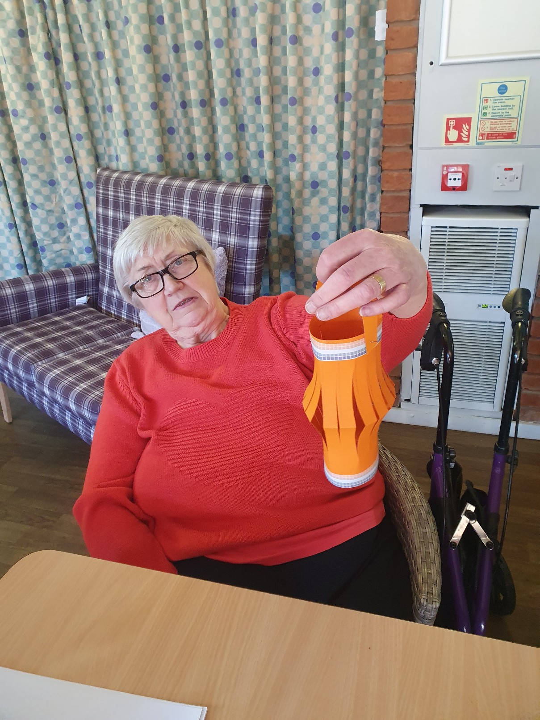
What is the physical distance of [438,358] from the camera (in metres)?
1.11

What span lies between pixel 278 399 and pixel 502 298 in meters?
1.28

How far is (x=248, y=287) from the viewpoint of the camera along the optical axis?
218 cm

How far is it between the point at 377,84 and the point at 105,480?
1.89 m

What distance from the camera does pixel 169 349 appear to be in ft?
3.98

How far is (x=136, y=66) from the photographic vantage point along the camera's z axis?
2359 millimetres

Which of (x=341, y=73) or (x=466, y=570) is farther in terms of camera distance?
(x=341, y=73)

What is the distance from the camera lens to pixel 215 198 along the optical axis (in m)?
2.20

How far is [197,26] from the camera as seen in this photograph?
2.23 metres

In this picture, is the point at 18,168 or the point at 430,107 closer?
the point at 430,107

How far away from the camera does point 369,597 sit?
990 millimetres

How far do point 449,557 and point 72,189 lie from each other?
8.55 feet

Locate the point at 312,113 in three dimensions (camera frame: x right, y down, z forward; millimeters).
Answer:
(183, -1051, 2168)

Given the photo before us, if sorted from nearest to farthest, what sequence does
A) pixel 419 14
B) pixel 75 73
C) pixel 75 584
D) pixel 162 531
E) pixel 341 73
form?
pixel 75 584 < pixel 162 531 < pixel 419 14 < pixel 341 73 < pixel 75 73

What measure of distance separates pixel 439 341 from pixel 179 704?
0.83 meters

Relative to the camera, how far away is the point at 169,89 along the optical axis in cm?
244

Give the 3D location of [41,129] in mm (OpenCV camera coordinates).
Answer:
(-1238, -1249, 2750)

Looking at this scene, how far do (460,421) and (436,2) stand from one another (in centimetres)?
158

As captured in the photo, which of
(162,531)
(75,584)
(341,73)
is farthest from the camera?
(341,73)

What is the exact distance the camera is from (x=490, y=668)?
0.55m

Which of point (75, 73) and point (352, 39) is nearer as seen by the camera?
point (352, 39)

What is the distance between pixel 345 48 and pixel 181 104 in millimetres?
816

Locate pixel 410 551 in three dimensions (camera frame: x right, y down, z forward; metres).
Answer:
(0.27, 0.37, 0.99)
